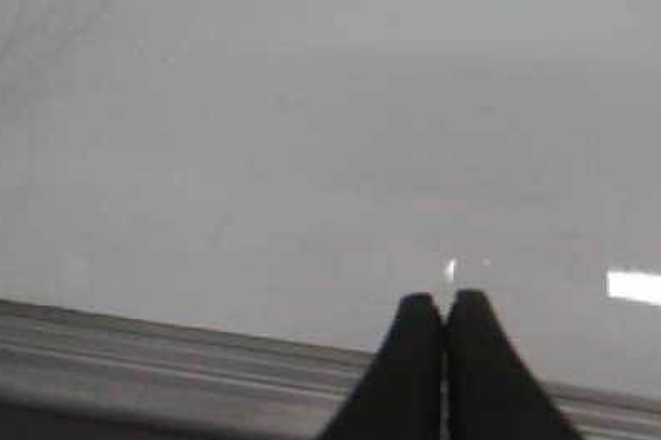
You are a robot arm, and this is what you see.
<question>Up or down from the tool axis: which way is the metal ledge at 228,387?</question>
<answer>Move down.</answer>
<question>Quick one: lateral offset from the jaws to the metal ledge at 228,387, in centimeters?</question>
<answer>4.4 centimeters to the left or so.</answer>
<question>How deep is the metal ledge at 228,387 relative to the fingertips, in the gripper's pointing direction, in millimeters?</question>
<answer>Approx. 38 millimeters.</answer>
